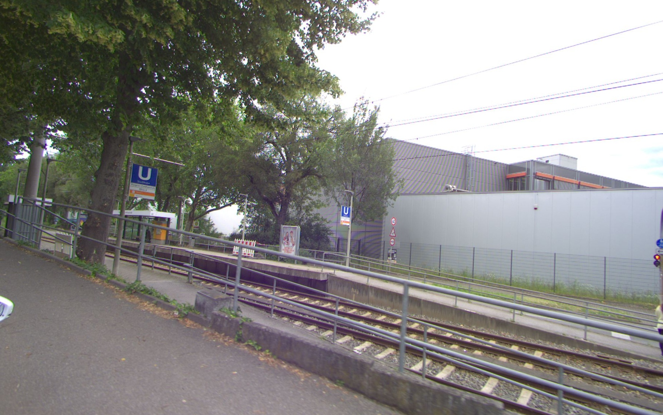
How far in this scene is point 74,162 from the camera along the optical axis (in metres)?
51.8

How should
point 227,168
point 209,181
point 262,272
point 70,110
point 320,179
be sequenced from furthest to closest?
1. point 209,181
2. point 320,179
3. point 227,168
4. point 262,272
5. point 70,110

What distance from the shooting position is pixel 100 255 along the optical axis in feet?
20.7

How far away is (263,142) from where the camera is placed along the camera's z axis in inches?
1205

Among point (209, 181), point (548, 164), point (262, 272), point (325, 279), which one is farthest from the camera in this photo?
point (548, 164)

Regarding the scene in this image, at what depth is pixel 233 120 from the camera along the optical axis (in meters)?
8.88

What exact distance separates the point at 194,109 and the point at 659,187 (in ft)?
90.4

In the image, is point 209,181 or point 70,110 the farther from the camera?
point 209,181

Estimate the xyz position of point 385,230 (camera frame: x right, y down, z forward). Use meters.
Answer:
(5.19, 1.34, 33.39)

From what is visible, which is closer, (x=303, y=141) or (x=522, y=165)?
(x=303, y=141)

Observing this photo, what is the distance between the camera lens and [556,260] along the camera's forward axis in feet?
80.3

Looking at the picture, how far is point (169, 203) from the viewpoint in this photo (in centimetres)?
5618

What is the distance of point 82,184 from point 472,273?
64.0m

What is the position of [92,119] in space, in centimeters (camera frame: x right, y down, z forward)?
(-498, -194, 705)

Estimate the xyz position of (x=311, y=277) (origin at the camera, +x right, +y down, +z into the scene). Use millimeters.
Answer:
(-1036, 2746, 16148)

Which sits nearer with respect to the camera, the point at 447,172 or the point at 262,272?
the point at 262,272

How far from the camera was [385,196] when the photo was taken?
25.7m

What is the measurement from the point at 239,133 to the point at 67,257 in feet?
31.6

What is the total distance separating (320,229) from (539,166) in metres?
25.7

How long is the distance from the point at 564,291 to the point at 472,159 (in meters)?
19.5

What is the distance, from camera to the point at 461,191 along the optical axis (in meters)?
31.5

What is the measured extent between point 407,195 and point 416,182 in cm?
366

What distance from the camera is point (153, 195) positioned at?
10045mm
